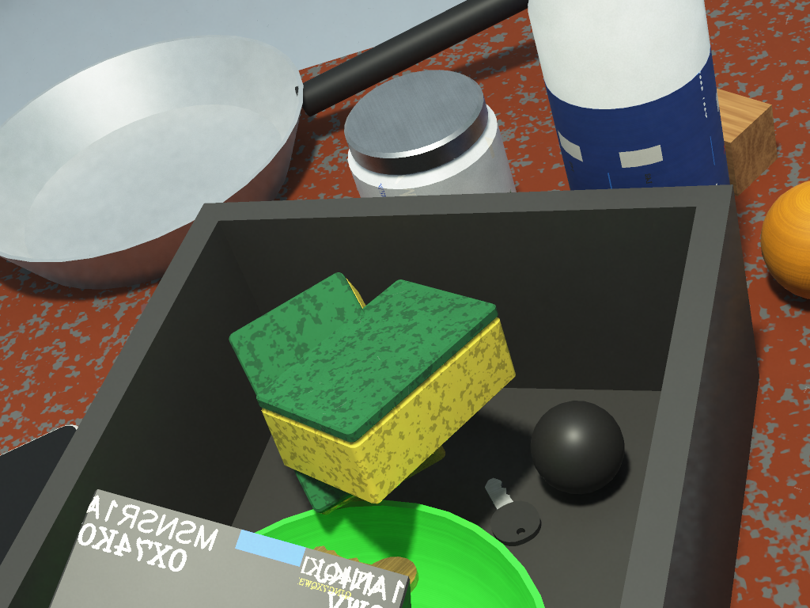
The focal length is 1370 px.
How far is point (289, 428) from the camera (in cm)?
56.4
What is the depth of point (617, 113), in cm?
59.9
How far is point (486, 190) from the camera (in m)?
0.73
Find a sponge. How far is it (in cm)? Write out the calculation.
Pixel: (387, 389)
Edges: (293, 468), (494, 305)
Size in pixels = sqrt((494 - 293)^2 + (468 - 305)^2) = 259 px
Physical size ≈ 11.0 cm
Depth = focal length * physical size / size in pixels = 1370 * 11.0 / 259 = 58.2 cm
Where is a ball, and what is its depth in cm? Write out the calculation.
Pixel: (577, 447)
Edges: (531, 447), (624, 447)
Size in pixels = 624 - 531 = 93 px
Physical size ≈ 4.2 cm
Depth = focal length * physical size / size in pixels = 1370 * 4.2 / 93 = 61.9 cm
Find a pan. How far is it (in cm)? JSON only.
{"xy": [174, 143], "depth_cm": 95.6}
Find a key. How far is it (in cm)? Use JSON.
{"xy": [512, 516], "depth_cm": 63.3}
